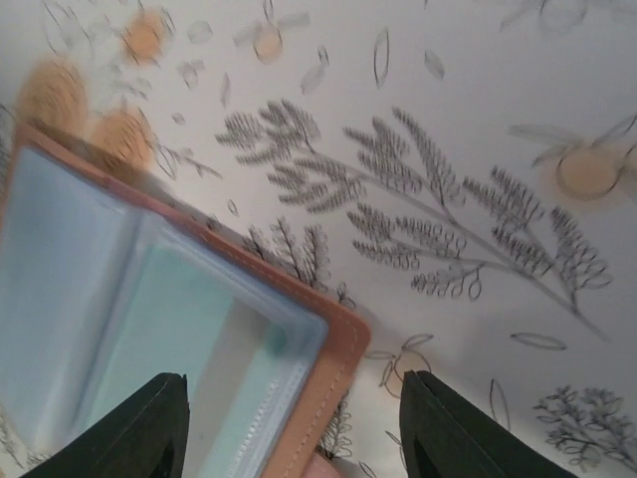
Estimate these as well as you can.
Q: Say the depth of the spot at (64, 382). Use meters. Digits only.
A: 0.139
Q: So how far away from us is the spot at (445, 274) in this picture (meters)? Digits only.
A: 0.107
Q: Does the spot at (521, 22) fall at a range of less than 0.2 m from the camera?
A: yes
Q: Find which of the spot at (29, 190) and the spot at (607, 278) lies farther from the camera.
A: spot at (29, 190)
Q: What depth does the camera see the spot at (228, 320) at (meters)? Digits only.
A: 0.118
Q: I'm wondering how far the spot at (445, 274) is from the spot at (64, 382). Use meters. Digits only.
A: 0.129
